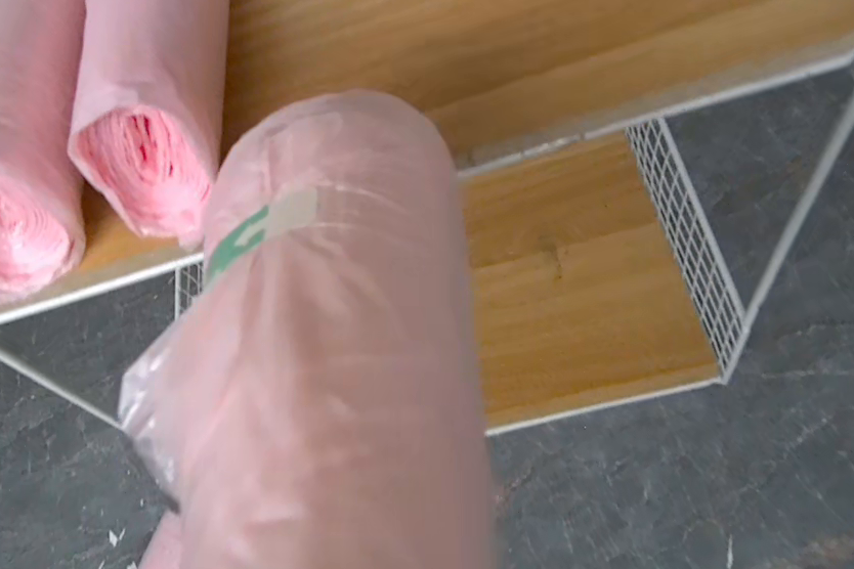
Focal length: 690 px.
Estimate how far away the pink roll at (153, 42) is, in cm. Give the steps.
Real span ≈ 4.0 cm
Edges: (85, 34), (225, 51)
Span in pixels = √((225 - 85)² + (51 - 34)²) = 141 px
Depth = focal length × real span / span in pixels = 690 × 4.0 / 141 = 19.6 cm
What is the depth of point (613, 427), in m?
0.391
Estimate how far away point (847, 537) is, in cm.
33.9
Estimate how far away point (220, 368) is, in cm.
9.8
